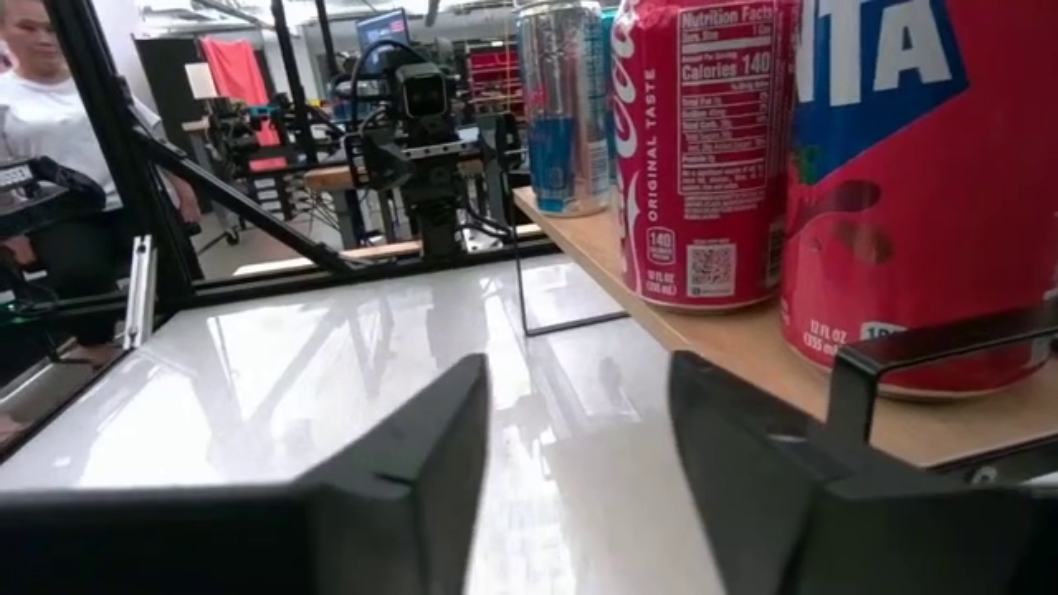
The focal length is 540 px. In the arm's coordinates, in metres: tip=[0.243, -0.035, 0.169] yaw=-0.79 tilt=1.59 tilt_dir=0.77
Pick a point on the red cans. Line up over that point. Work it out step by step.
Red cans: at (695, 151)
Where the gripper would land: below the image
Error right in the image ≈ 0.053 m
Error up in the image ≈ 0.103 m
Image right, in the arm's axes = (cos(yaw), sin(yaw)) = (cos(-0.79), sin(-0.79)) = (0.704, -0.710)
Image up, in the arm's axes = (-sin(yaw), cos(yaw)) = (0.710, 0.704)
Move = error right * image right + error up * image up = 0.053 * (0.704, -0.710) + 0.103 * (0.710, 0.704) = (0.110, 0.035) m
New position = tip + move = (0.243, -0.035) + (0.110, 0.035) = (0.353, 0.000) m
Distance to move = sqrt(0.110^2 + 0.035^2) = 0.115 m
Lined up before the move (within 0.02 m)? 0.115 >= 0.02, so no
